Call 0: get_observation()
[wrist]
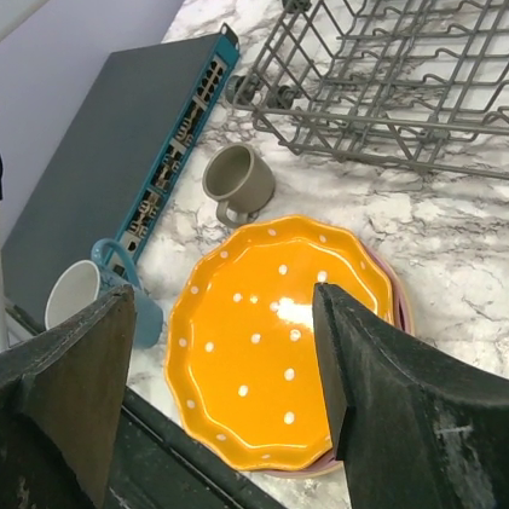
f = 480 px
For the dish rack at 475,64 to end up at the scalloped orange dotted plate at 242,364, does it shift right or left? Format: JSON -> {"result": "left"}
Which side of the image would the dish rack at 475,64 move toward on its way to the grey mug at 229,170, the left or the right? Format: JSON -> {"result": "left"}
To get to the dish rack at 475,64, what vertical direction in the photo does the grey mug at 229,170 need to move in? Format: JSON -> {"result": "up"}
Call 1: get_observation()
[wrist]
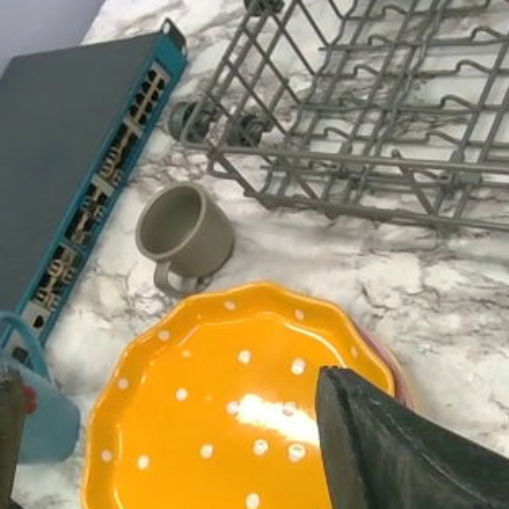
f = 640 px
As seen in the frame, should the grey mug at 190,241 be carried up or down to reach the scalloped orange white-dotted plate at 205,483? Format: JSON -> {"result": "down"}
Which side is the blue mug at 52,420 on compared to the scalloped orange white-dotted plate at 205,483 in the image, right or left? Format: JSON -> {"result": "left"}
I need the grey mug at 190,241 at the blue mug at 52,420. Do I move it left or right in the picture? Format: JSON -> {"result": "left"}
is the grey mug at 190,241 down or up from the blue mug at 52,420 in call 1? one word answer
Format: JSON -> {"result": "up"}
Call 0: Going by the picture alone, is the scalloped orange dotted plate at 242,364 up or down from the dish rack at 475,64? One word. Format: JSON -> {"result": "down"}
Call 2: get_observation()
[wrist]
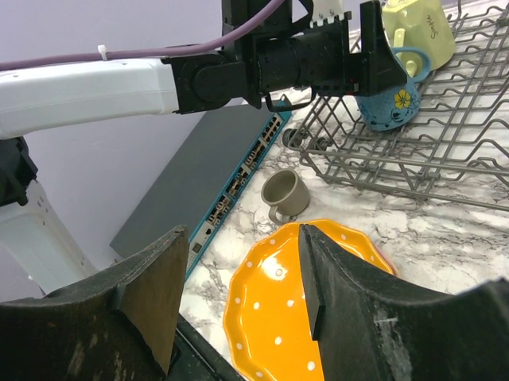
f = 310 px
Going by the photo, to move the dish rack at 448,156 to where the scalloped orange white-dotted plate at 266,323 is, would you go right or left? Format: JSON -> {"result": "left"}
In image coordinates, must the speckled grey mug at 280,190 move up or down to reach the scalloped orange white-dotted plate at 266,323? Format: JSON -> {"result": "down"}
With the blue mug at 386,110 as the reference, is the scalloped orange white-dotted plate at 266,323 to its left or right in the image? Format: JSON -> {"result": "left"}
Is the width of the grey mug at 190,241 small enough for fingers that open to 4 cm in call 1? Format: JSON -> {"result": false}
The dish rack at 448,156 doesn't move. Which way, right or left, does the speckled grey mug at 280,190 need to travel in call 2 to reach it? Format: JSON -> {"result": "right"}
